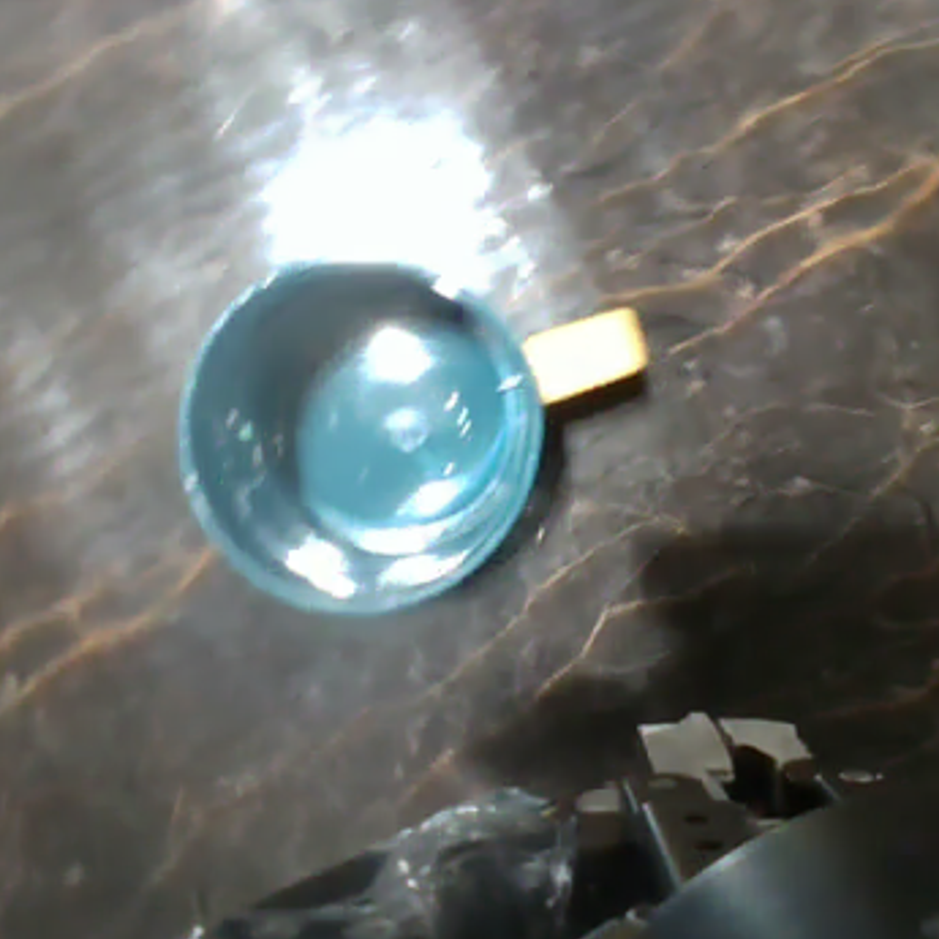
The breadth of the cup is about 10.0 cm.
